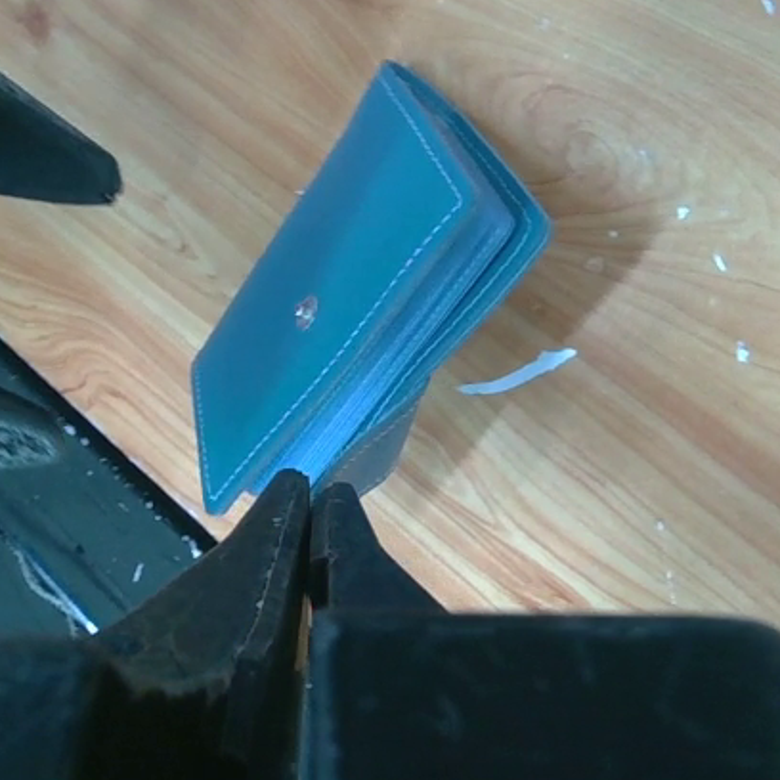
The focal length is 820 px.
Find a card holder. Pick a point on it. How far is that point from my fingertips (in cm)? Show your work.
Where the fingertips would meet: at (314, 490), depth: about 14.9 cm
Card holder: at (408, 241), depth: about 17.1 cm
Forward = object depth - fingertip depth = 17.1 - 14.9 = 2.2 cm
Right of the fingertips: about 1.9 cm
Down from the fingertips: about -4.9 cm
Total distance = sqrt(forward^2 + right^2 + down^2) = sqrt(2.2^2 + 1.9^2 + (-4.9)^2) = 5.7 cm
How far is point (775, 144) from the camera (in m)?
0.18
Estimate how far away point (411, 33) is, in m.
0.21
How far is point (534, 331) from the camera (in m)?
0.21
